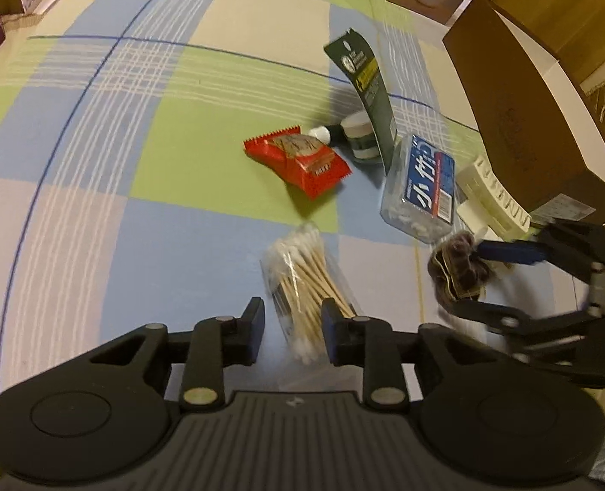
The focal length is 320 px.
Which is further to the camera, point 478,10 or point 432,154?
point 478,10

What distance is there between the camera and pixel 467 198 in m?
0.28

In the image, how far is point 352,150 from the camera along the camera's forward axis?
0.24 m

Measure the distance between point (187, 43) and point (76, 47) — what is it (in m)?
0.12

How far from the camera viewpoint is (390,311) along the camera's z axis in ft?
0.70

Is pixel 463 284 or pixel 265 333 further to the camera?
pixel 463 284

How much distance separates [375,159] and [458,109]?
20.1 centimetres

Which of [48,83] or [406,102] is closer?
[48,83]

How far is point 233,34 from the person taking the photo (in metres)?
0.26

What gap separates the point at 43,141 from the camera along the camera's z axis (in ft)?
0.56

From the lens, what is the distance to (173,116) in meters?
0.21

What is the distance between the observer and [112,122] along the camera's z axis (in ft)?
0.63

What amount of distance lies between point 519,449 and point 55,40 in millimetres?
403

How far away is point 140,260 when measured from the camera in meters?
0.17

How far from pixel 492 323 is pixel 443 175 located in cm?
12.4

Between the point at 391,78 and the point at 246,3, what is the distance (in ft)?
0.62

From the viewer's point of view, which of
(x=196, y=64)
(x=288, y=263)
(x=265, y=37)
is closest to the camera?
(x=288, y=263)

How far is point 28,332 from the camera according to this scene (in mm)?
132

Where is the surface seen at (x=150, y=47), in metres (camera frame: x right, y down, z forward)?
(-0.138, -0.179, 0.227)

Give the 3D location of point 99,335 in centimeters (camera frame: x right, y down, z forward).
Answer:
(-11.4, 5.2, 14.9)

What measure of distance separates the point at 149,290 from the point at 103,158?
9.9 cm

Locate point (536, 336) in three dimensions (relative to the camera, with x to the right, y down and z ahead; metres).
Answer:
(0.142, 0.057, 0.150)

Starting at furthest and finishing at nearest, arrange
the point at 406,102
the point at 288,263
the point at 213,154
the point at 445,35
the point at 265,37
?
the point at 445,35, the point at 406,102, the point at 265,37, the point at 213,154, the point at 288,263
